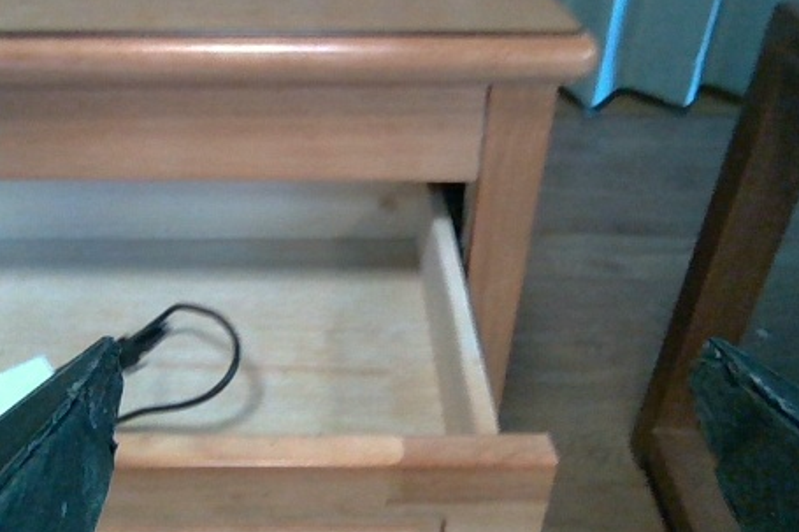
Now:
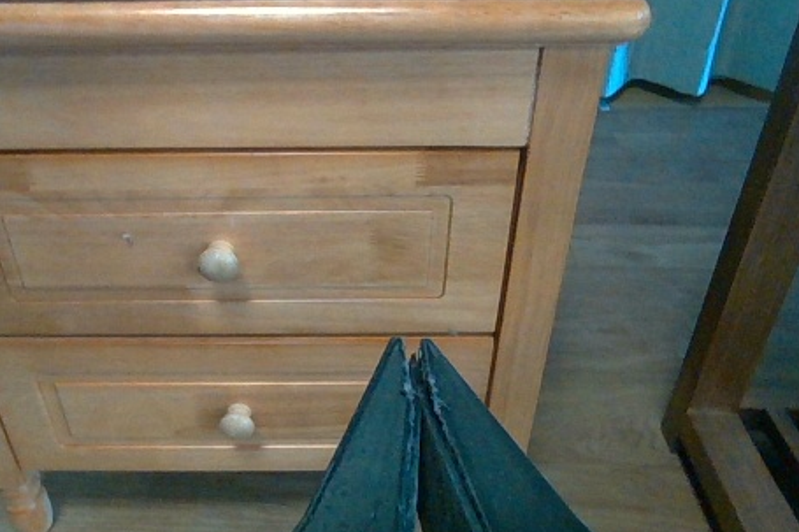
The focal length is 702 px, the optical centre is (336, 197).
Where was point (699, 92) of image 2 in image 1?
[687, 101]
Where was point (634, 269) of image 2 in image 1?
[611, 281]
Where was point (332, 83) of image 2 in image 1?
[280, 118]
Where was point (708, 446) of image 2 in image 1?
[672, 466]
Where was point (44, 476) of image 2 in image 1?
hidden
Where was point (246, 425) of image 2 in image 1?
hidden
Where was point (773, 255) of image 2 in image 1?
[737, 279]
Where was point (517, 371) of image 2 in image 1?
hidden
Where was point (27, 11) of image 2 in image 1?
out of view
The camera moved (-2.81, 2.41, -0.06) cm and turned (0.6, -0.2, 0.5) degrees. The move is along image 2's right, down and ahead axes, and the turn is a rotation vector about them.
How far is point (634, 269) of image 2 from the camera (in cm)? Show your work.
Same point in image 1: (611, 281)
Lens distortion: small
With the camera's turn undone = (611, 281) rotated by (-0.6, 0.2, -0.5) degrees = (615, 286)
Shift in x = 615 - 634 = -19 px
Pixels from centre = 615 - 336 = 279 px
Depth = (focal length * move right - pixels from centre * move ahead) / shift = (702 * (-2.81) - 279 * (-0.06)) / (-19) = (-1972.62 - (-16.74)) / (-19) = -1955.88 / (-19) = 102.9 cm
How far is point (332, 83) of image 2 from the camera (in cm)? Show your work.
Same point in image 1: (280, 118)
Lens distortion: small
With the camera's turn undone = (280, 118) rotated by (-0.6, 0.2, -0.5) degrees = (282, 126)
Shift in x = 282 - 332 = -50 px
Pixels from centre = 282 - 336 = -54 px
Depth = (focal length * move right - pixels from centre * move ahead) / shift = (702 * (-2.81) - (-54) * (-0.06)) / (-50) = (-1972.62 - 3.24) / (-50) = -1975.86 / (-50) = 39.5 cm
